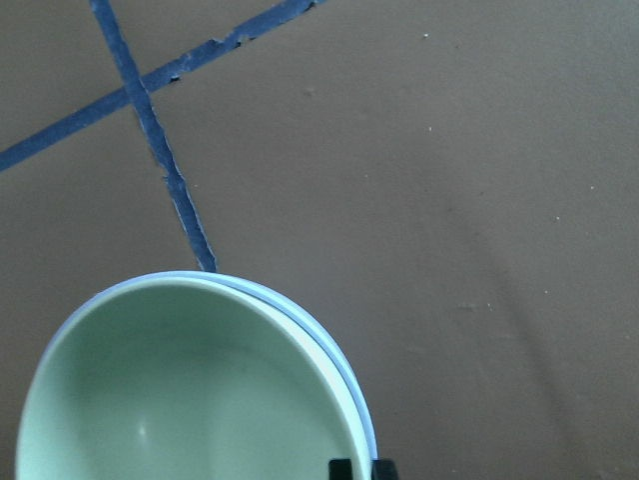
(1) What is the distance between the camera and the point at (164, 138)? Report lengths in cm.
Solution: 23.4
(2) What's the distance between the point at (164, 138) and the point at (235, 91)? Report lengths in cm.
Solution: 4.3
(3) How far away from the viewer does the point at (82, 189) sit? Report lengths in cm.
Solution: 24.0
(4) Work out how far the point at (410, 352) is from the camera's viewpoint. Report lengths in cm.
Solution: 21.5
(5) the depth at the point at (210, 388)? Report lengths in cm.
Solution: 20.0
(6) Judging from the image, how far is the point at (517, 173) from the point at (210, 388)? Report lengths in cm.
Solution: 16.6
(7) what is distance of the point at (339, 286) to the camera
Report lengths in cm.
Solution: 22.0
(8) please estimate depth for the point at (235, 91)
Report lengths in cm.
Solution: 22.8
